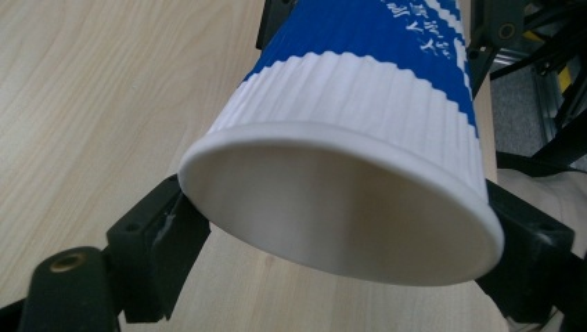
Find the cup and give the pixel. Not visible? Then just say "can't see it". (360, 139)
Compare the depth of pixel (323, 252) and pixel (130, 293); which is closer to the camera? pixel (130, 293)
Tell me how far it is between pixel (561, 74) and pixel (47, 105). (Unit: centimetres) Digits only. 170.6
